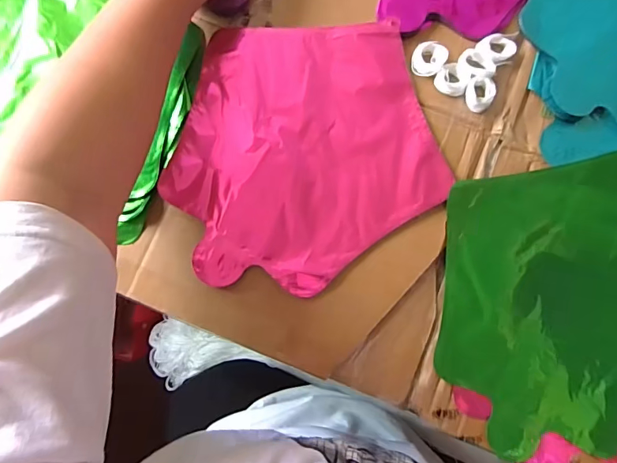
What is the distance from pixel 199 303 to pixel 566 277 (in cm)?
30.9

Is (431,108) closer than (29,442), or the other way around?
(29,442)

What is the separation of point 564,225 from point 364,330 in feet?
0.640

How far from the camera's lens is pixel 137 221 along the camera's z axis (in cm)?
37.2

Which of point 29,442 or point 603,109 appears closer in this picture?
point 29,442

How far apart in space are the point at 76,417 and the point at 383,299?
0.787 ft

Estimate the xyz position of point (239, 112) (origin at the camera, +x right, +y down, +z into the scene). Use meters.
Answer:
(-0.060, -0.103, 0.385)

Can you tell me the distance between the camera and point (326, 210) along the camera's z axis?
373 mm

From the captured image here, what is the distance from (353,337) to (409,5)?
29.9 centimetres

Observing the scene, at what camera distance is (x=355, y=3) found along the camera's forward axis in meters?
0.405

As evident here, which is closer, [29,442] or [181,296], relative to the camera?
[29,442]

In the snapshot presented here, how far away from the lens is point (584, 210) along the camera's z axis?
14.94 inches

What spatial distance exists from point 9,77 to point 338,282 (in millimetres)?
352

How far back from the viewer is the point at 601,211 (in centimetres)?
37.9

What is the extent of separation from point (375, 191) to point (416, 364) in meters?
0.148

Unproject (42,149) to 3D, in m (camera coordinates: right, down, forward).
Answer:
(-0.143, -0.044, 0.237)

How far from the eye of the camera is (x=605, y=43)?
40.1 centimetres

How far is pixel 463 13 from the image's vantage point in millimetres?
407

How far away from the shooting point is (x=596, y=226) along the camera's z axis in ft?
1.240

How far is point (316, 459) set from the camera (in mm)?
280

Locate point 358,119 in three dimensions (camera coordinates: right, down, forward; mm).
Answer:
(44, -98, 386)
